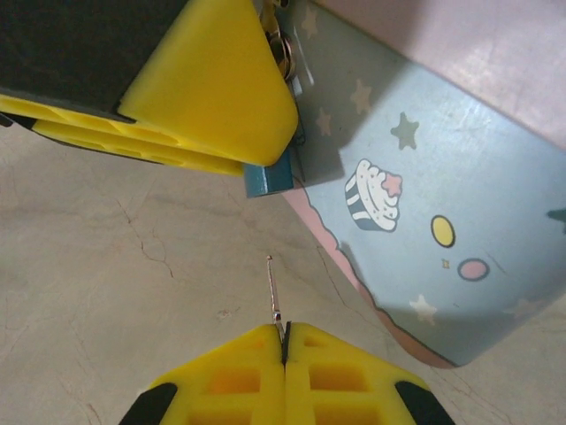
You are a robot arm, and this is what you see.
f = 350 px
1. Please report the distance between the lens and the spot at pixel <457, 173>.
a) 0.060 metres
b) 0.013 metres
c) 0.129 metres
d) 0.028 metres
a)
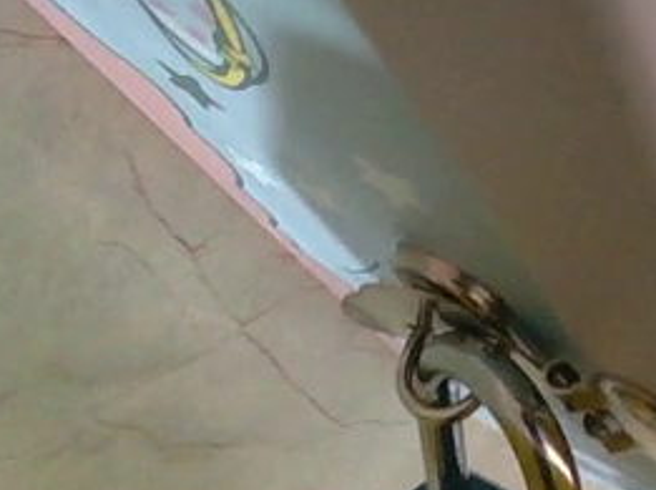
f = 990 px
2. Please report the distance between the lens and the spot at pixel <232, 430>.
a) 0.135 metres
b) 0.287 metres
a)
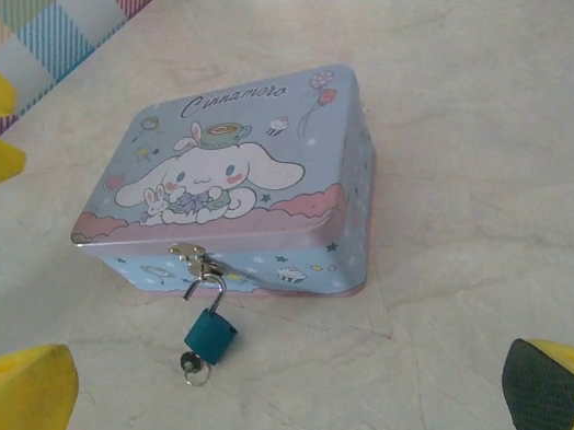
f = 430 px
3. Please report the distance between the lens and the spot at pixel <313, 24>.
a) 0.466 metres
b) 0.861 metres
a)
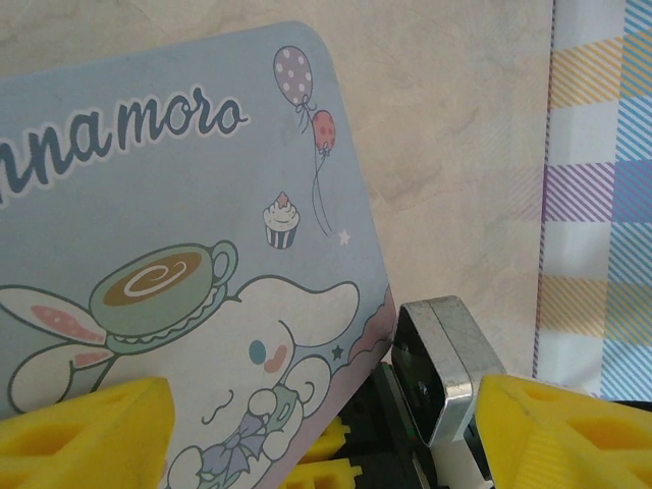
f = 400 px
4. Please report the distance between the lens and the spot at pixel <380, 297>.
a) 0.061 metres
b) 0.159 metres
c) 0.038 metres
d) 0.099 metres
b)
